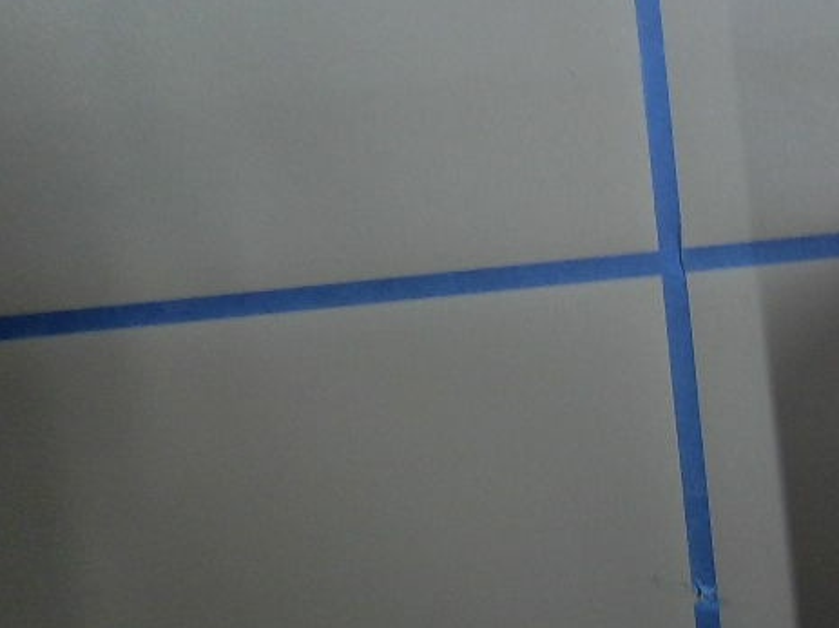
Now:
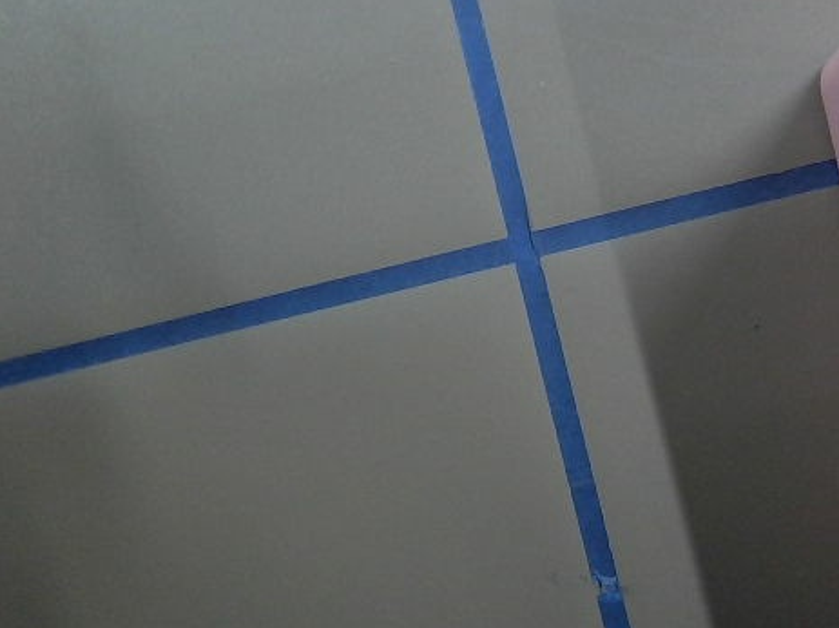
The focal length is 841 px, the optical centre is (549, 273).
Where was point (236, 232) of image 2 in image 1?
[404, 213]
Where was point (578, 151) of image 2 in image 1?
[736, 179]
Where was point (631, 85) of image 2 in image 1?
[794, 125]
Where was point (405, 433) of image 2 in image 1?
[533, 422]
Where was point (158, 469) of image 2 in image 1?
[298, 423]
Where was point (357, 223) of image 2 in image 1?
[518, 219]
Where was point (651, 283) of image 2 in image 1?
[787, 313]
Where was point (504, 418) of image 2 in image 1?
[629, 422]
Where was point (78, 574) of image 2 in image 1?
[208, 511]
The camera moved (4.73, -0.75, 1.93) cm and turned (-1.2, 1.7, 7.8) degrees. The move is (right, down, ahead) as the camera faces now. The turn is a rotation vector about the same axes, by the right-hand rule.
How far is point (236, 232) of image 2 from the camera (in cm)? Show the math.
Match in image 1: (404, 213)
Lens distortion: small
With the camera's turn undone = (404, 213) rotated by (1.2, -1.7, -7.8) degrees = (370, 217)
Disparity in x = 370 - 236 = 134 px
Pixels from centre = 370 - 549 = -179 px
Depth = (focal length * move right - pixels from centre * move ahead) / disparity = (841 * 4.73 - (-179) * 1.93) / 134 = (3977.93 - (-345.47)) / 134 = 4323.4 / 134 = 32.3 cm
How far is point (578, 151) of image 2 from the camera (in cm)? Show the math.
Match in image 1: (736, 179)
Lens distortion: small
With the camera's turn undone = (736, 179) rotated by (1.2, -1.7, -7.8) degrees = (695, 139)
Disparity in x = 695 - 578 = 117 px
Pixels from centre = 695 - 549 = 146 px
Depth = (focal length * move right - pixels from centre * move ahead) / disparity = (841 * 4.73 - 146 * 1.93) / 117 = (3977.93 - 281.78) / 117 = 3696.15 / 117 = 31.6 cm
